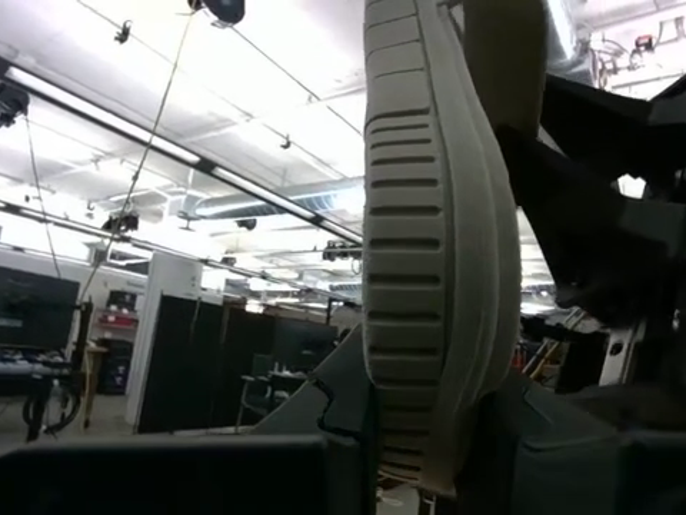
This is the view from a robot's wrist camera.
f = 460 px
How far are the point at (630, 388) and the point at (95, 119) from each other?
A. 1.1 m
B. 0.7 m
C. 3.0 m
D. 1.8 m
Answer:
C. 3.0 m
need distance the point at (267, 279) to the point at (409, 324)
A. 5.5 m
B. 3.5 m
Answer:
A. 5.5 m
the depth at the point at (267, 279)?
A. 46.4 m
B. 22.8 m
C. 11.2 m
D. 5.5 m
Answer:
D. 5.5 m
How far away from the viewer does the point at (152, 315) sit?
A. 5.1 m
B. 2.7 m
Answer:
A. 5.1 m
